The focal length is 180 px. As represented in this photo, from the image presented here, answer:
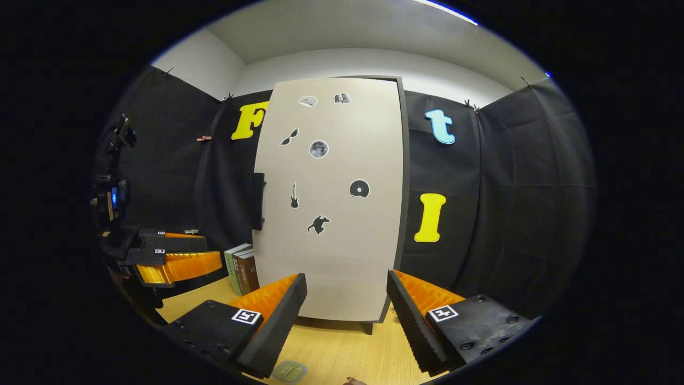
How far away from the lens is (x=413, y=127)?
2.253 ft

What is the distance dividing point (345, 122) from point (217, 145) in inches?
35.19

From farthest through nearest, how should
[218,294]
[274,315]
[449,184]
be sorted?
[449,184] > [218,294] > [274,315]

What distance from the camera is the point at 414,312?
71mm

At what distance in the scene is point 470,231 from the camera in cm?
68.3

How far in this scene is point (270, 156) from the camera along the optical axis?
0.296m

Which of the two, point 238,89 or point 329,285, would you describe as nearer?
point 329,285

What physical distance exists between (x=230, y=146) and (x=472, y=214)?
1349mm

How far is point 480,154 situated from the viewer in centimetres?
66.8

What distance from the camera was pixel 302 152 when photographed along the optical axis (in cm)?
29.3

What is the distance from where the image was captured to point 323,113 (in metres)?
0.293

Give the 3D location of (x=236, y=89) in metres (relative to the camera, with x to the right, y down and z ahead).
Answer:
(-0.739, -0.839, 0.773)

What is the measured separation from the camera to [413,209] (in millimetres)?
700

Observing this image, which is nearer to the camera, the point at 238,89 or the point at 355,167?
the point at 355,167

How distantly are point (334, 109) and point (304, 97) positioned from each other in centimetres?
7.9

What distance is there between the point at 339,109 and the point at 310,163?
0.445 feet

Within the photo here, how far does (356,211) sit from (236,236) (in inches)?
31.70

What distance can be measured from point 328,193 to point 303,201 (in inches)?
1.89

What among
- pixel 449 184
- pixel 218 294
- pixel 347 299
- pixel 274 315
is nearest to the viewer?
pixel 274 315

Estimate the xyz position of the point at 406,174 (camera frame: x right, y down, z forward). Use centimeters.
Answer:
(11.1, -4.5, 28.5)

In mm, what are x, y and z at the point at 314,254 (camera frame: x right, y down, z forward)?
(-53, 117, 288)

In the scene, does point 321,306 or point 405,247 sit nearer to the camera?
point 321,306

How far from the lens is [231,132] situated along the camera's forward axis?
0.754m
